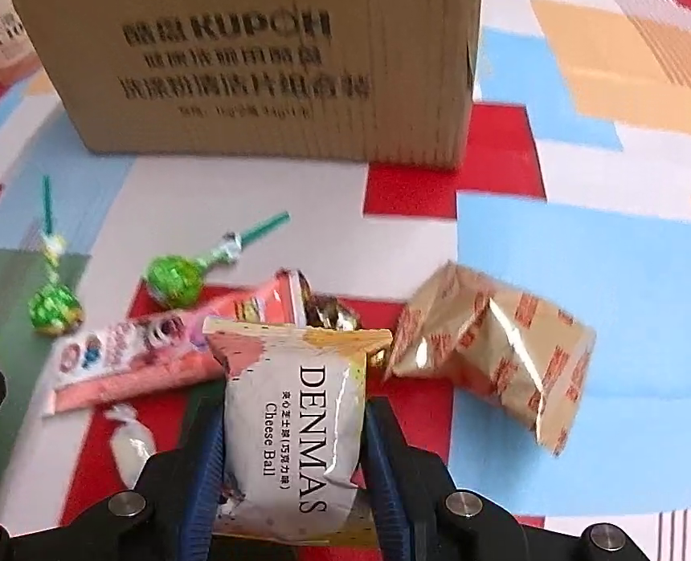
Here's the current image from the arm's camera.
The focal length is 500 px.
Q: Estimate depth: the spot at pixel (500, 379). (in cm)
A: 15.5 cm
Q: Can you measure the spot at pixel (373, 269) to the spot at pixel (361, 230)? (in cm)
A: 2.3 cm
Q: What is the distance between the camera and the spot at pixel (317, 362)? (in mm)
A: 112 mm
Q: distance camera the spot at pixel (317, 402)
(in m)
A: 0.106 m
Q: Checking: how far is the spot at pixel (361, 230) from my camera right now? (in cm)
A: 23.7 cm
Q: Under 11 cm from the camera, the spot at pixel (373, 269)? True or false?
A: false
